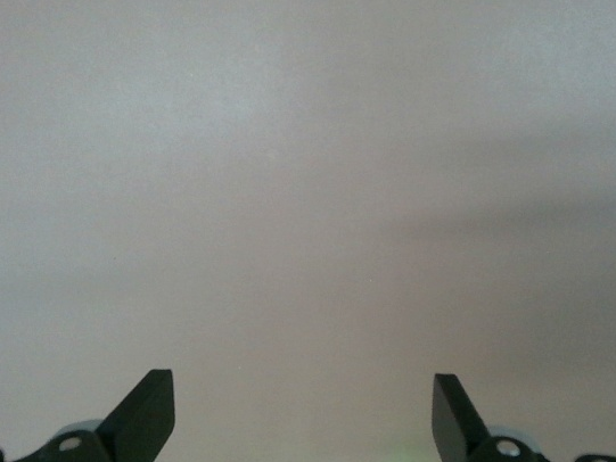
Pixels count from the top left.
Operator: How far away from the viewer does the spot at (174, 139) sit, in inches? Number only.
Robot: 23
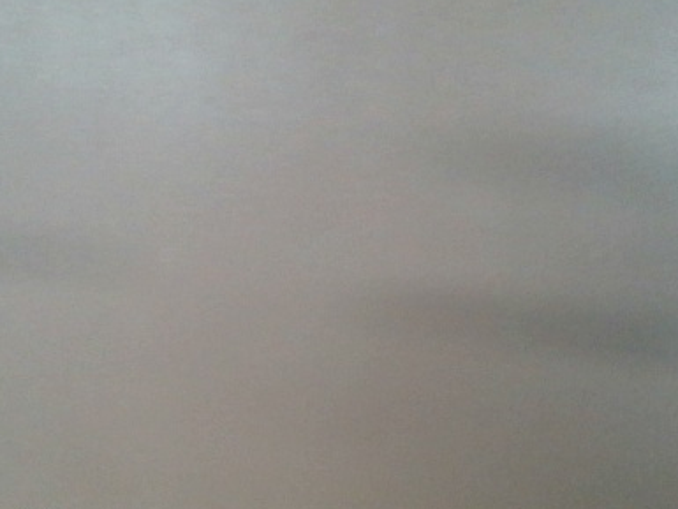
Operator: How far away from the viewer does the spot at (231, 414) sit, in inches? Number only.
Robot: 19
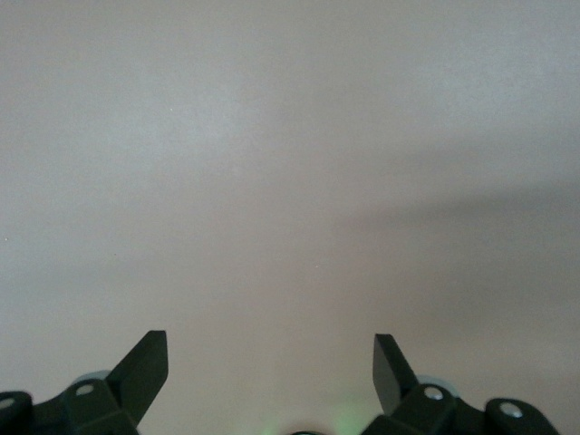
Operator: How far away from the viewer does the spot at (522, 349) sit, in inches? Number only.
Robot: 24
